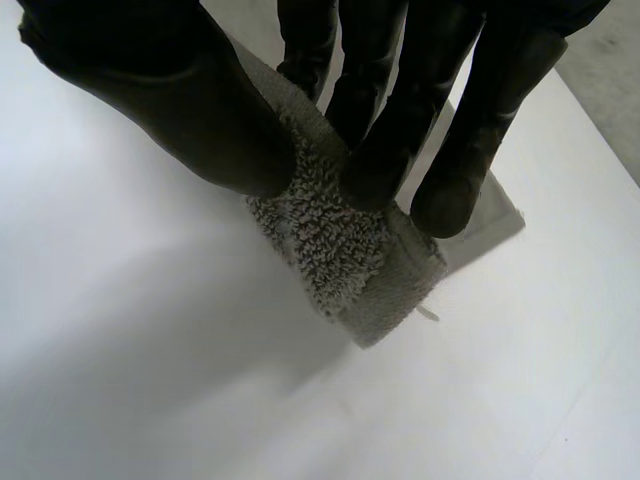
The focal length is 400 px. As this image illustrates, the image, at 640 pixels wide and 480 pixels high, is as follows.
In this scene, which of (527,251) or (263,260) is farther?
(527,251)

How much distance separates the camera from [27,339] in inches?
7.25

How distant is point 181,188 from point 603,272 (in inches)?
17.99

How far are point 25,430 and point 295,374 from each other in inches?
5.13

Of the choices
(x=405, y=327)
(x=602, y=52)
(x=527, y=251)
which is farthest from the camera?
(x=602, y=52)

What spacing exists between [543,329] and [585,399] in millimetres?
68

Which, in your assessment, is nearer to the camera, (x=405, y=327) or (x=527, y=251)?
(x=405, y=327)

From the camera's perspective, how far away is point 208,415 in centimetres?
20.4

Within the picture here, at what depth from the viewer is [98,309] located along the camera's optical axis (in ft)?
0.652

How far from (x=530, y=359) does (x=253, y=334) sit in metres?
0.243

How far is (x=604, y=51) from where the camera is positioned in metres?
0.599

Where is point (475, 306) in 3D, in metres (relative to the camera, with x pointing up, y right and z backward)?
(-0.057, 0.130, -0.322)

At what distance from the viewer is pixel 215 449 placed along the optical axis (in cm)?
20.0

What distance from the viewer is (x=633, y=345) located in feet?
1.359

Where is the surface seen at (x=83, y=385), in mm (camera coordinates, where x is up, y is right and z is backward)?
(-71, -112, -187)

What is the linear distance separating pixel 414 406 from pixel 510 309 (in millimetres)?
141

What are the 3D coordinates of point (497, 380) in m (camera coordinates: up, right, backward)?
(-0.111, 0.139, -0.301)

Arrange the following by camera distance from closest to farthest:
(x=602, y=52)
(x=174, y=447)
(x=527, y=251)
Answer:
(x=174, y=447)
(x=527, y=251)
(x=602, y=52)

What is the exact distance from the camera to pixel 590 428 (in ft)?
1.078

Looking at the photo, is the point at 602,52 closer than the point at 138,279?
No

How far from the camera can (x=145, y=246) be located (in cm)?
21.8

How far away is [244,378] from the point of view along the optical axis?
0.217 meters

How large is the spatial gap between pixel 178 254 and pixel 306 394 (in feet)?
0.361
